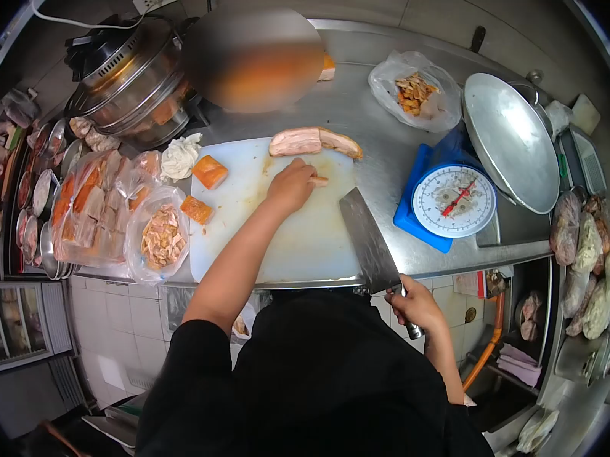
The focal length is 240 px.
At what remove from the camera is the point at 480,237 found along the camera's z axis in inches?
36.25

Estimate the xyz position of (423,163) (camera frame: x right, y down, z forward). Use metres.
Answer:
(0.314, -0.173, 0.548)

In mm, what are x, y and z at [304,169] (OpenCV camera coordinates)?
(-2, -118, 459)

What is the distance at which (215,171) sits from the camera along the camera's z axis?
483mm

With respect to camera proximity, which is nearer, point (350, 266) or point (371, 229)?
point (371, 229)

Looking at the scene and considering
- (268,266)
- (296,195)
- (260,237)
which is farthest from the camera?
(268,266)

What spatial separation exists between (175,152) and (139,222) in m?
0.200

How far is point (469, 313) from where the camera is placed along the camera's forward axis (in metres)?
1.413

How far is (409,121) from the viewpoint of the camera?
543mm

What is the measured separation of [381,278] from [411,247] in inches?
6.41

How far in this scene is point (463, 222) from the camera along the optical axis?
1.521 feet

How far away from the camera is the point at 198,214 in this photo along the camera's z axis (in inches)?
18.10

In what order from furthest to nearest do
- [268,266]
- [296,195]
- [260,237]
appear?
[268,266] > [296,195] > [260,237]

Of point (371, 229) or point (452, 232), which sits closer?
point (371, 229)

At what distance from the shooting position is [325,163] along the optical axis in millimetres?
533

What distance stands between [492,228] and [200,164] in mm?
1319

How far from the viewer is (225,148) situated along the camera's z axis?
0.542m

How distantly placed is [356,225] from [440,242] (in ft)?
0.841

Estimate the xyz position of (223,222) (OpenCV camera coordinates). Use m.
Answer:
(-0.185, -0.014, 0.513)

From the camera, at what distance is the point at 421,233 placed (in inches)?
21.15

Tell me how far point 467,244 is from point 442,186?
0.248 m

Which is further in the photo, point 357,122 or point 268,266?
point 357,122

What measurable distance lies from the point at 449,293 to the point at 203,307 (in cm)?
175.5
